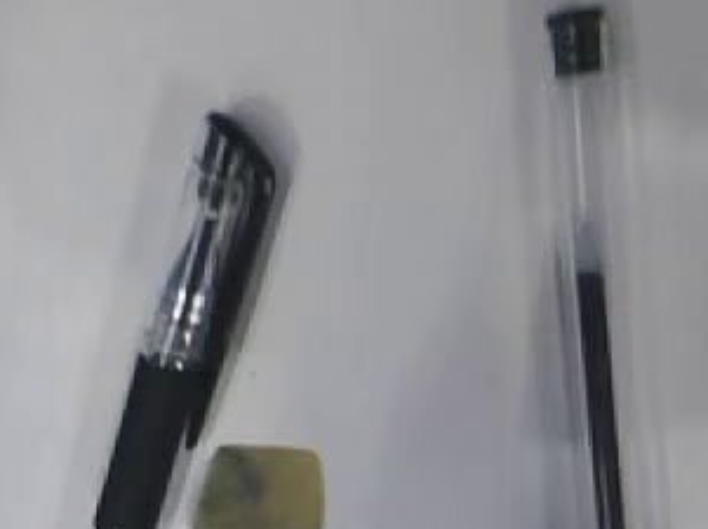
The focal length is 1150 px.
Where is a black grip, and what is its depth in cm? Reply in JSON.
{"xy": [165, 396], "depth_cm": 18.0}
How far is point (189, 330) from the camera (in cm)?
17.8
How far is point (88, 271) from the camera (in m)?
0.185
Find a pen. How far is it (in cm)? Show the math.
Location: (234, 184)
Opposite edges: (130, 385), (207, 407)
Apparent size = sqrt((207 - 130)^2 + (407 - 385)^2) = 80 px
Physical size ≈ 1.3 cm
Distance = focal length * physical size / apparent size = 1150 * 1.3 / 80 = 18.7 cm
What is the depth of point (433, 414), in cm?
18.3
